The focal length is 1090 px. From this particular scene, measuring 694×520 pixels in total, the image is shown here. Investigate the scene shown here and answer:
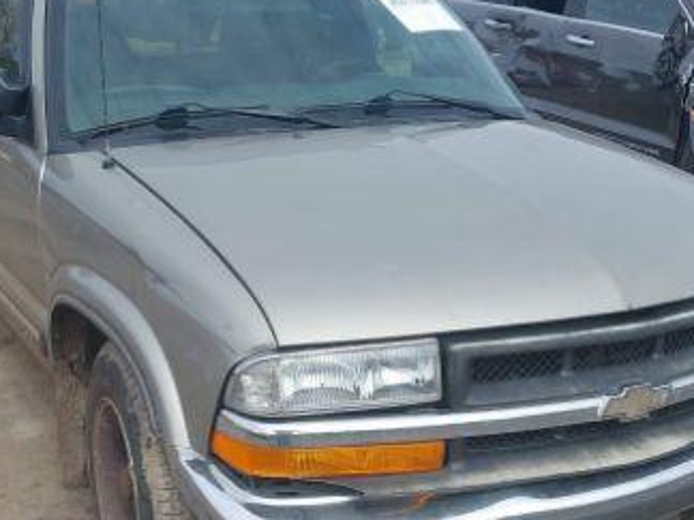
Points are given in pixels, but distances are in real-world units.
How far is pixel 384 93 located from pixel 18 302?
1492mm

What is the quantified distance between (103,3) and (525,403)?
6.46 ft

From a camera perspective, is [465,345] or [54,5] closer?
[465,345]

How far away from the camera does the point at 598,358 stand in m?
2.47

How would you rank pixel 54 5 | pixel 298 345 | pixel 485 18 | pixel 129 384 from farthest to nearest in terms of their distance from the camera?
pixel 485 18 > pixel 54 5 > pixel 129 384 > pixel 298 345

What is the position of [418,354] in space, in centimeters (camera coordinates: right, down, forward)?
(15, 20, 228)

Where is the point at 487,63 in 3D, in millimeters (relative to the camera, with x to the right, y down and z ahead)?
(512, -719, 3984)

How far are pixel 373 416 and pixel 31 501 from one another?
1838mm

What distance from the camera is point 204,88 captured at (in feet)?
11.0

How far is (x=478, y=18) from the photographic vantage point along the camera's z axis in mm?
7525

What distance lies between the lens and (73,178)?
308 cm

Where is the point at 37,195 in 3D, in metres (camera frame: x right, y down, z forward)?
(-0.95, -0.20, 3.31)

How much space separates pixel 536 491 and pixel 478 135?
1360 millimetres

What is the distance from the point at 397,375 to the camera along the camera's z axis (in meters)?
2.27

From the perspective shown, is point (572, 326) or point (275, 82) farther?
point (275, 82)

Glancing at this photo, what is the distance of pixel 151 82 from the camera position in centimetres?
333

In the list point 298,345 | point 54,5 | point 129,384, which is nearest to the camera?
point 298,345

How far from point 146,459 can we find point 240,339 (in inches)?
21.9

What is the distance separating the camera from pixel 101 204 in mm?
2871

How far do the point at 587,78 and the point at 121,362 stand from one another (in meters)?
4.52

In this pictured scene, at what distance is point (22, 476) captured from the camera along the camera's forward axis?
3809mm

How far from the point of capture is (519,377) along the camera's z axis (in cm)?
239

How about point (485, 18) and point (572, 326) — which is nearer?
point (572, 326)
